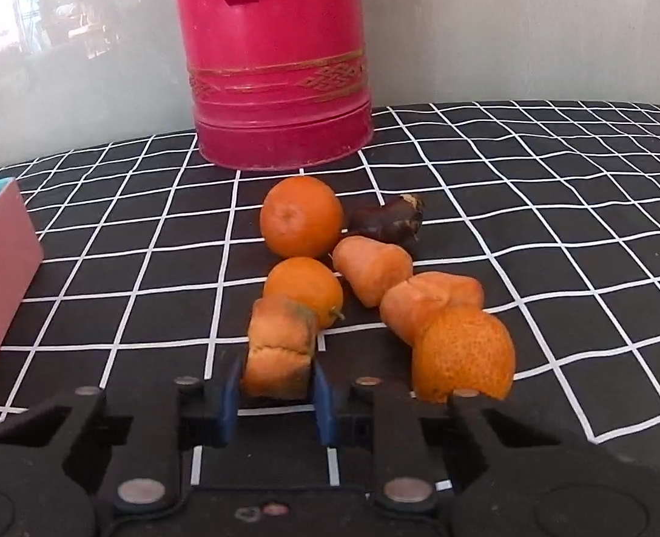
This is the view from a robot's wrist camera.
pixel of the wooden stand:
wooden stand not found
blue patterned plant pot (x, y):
not in view
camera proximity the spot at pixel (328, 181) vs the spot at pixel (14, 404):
the spot at pixel (14, 404)
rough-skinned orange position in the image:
(463, 356)
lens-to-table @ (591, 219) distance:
243mm
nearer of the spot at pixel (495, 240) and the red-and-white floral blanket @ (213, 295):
red-and-white floral blanket not found
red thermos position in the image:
(272, 5)
